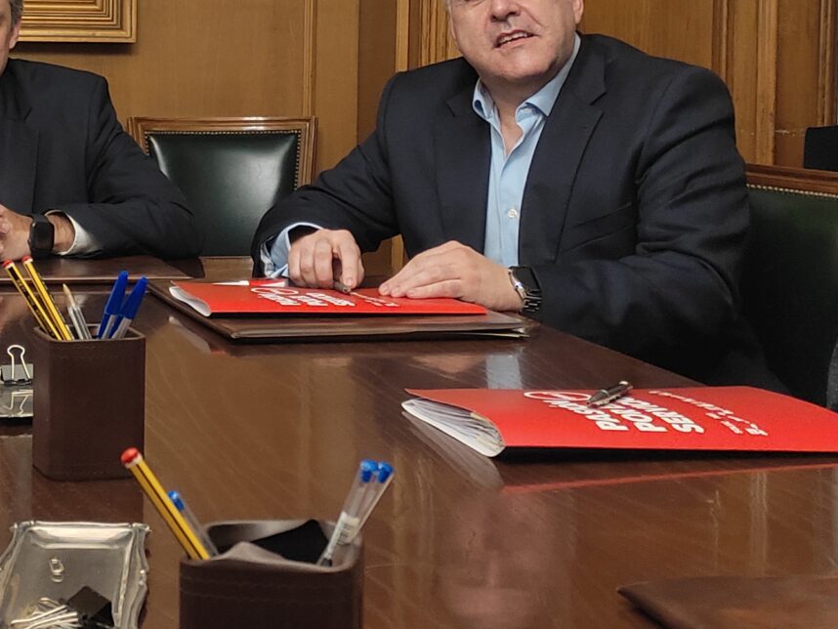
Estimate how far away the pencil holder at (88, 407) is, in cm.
136.0
